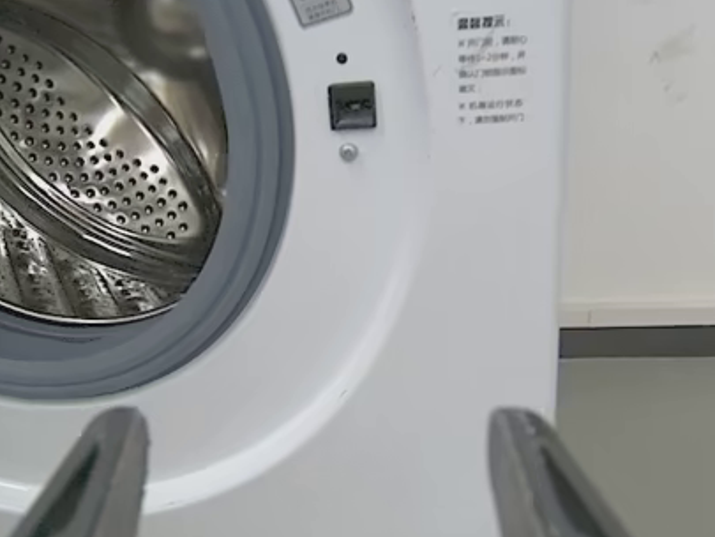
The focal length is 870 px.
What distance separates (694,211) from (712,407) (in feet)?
0.740

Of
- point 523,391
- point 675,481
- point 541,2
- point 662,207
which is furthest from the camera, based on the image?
point 662,207

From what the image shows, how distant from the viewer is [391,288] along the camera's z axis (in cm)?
46.6

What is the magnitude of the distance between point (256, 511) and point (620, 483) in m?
0.511

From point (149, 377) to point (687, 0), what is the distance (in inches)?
28.22

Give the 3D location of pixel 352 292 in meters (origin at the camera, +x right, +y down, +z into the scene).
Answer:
(-0.004, 0.013, 0.475)

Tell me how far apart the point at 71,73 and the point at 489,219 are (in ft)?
1.829

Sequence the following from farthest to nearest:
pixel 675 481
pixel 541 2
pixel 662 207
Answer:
pixel 662 207 > pixel 675 481 > pixel 541 2

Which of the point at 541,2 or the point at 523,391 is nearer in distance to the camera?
the point at 541,2

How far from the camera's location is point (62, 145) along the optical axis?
0.870 m

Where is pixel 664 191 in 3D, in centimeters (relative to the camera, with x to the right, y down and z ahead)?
(34.5, -8.4, 103.1)

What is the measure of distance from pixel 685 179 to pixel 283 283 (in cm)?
68.7

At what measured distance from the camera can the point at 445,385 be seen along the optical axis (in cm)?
47.3

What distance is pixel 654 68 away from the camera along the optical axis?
3.222ft

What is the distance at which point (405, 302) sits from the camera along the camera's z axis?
0.455 meters

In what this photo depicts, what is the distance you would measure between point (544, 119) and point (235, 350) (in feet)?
0.700

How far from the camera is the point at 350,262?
1.540 ft

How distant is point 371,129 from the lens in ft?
1.439

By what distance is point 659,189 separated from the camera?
1.032m

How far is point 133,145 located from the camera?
0.865m

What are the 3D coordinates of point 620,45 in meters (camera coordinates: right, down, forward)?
(0.275, -0.232, 0.978)

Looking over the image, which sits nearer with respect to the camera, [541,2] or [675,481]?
[541,2]

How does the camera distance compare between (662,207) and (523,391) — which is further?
(662,207)
